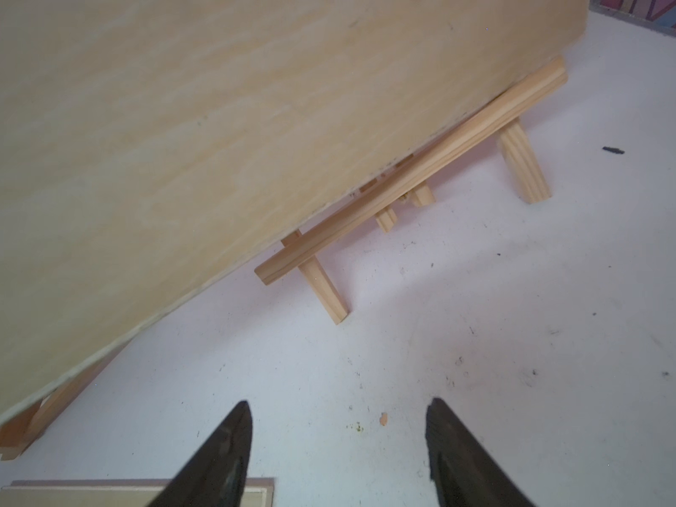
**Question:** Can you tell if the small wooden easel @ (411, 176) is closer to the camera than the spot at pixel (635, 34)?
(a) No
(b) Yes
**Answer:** b

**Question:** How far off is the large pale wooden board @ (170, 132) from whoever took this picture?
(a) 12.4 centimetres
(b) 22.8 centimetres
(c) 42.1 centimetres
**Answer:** a

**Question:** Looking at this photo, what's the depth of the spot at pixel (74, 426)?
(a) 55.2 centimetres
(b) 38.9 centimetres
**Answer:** b

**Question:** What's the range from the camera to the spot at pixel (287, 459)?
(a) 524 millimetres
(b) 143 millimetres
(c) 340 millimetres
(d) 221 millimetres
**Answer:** d

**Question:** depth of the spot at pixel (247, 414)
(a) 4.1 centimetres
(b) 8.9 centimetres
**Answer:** b

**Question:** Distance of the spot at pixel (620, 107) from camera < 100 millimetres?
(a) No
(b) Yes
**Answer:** a

